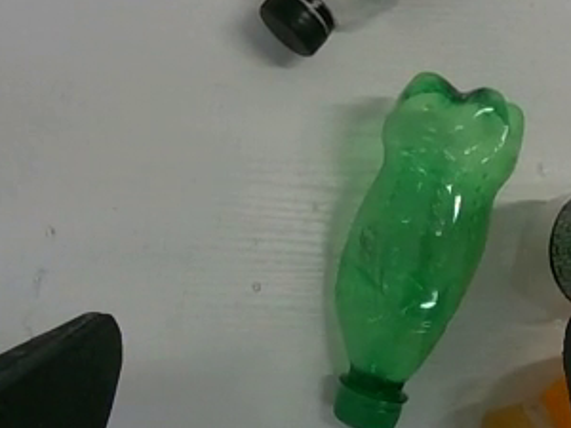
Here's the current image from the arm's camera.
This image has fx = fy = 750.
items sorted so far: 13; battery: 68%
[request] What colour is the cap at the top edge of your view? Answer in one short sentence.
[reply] The cap at the top edge is black.
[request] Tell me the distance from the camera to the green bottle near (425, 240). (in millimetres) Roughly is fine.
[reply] 300 millimeters
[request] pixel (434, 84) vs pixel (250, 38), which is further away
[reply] pixel (250, 38)
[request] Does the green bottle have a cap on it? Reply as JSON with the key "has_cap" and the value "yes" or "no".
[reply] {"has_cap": "yes"}
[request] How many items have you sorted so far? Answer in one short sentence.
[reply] I have sorted 13 items so far.
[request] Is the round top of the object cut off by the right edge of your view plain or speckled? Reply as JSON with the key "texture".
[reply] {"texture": "speckled"}
